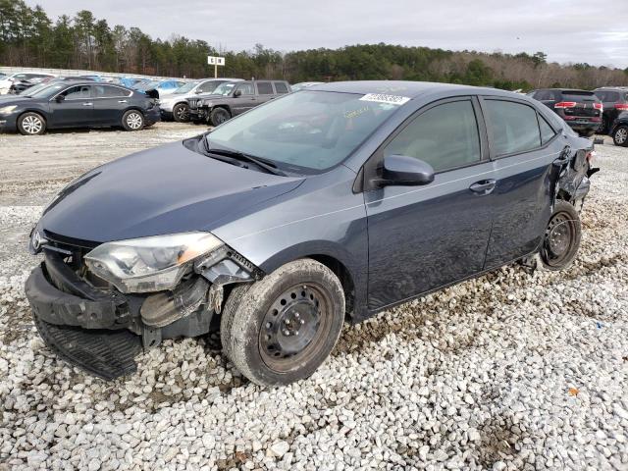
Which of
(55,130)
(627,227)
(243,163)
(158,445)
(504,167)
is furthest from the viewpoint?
(55,130)

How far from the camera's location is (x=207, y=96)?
16.3 m

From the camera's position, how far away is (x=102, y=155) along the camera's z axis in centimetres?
1018

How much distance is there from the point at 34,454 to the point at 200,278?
109 centimetres

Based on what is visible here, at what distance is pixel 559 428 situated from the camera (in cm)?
260

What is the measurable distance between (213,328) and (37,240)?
1122 mm

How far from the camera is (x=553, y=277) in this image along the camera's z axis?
180 inches

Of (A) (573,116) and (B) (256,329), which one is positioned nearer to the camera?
(B) (256,329)

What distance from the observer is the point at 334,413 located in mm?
2650

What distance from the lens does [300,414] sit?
2633 millimetres

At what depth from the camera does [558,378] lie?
3035 millimetres

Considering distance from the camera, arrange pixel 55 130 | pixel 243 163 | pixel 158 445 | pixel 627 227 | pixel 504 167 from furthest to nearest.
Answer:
pixel 55 130, pixel 627 227, pixel 504 167, pixel 243 163, pixel 158 445

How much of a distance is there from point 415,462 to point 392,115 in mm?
2014

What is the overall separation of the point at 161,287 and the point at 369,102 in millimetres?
1924

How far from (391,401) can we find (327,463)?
60 cm

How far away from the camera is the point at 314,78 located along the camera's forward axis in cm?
7844

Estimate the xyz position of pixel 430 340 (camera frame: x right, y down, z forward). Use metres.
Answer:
(0.81, 0.73, 3.42)

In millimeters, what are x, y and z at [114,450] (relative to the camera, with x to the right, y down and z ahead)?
(-943, 1017, 2322)

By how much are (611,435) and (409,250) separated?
4.77 ft

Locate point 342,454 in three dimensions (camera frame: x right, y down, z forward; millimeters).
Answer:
(140, 1059, 2373)

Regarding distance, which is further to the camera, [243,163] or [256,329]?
[243,163]

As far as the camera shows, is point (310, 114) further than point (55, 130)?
No

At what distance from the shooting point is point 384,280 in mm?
3088
